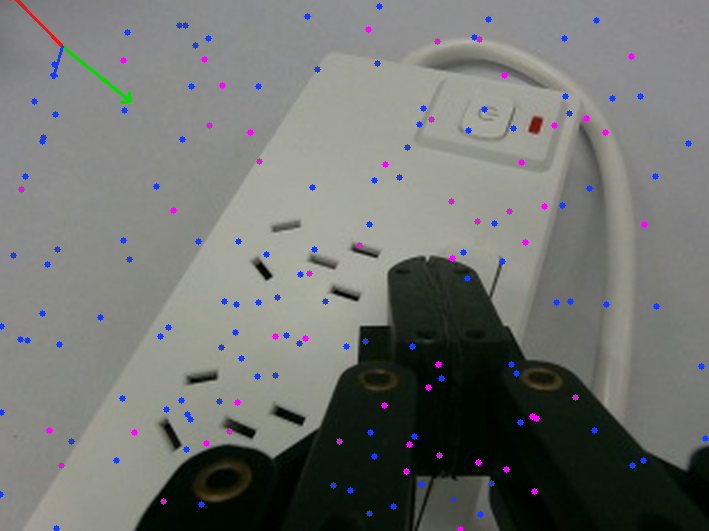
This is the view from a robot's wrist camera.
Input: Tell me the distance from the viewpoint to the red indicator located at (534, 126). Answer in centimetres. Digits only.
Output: 13.6
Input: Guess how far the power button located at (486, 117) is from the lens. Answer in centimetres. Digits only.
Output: 13.9
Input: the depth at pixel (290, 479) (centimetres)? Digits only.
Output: 6.0
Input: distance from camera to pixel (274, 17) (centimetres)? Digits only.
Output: 22.7
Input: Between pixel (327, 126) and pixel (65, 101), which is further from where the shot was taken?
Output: pixel (65, 101)
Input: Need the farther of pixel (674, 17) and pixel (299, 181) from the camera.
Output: pixel (674, 17)
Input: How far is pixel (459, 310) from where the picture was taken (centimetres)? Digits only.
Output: 8.1
